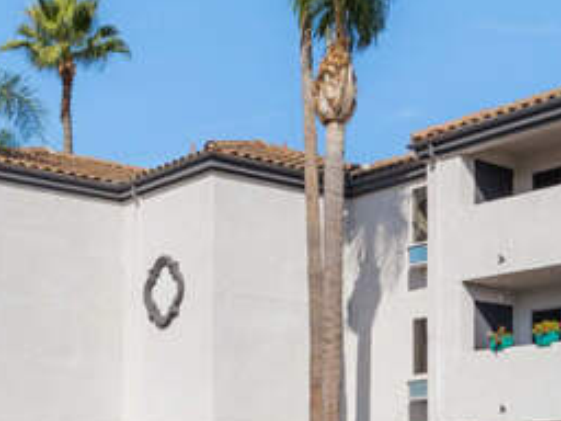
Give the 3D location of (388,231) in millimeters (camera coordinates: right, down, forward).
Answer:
(2497, 478, 30404)

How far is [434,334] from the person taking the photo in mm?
27635

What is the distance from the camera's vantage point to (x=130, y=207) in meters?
32.9

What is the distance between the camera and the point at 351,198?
31663 mm

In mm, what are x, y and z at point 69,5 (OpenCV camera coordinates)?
(-7894, -7665, 50060)

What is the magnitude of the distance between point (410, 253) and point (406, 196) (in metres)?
1.36

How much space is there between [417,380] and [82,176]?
31.8ft

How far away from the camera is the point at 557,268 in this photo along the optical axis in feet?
83.6

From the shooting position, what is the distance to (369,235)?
102 ft

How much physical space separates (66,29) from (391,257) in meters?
23.9

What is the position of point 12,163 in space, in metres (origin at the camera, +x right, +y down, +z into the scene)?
(-6.30, -1.11, 31.49)

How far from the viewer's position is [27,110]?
106ft

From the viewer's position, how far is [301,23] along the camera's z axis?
2630 cm

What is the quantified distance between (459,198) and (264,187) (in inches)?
207

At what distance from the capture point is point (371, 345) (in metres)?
30.6

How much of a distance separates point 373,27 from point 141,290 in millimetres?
9740
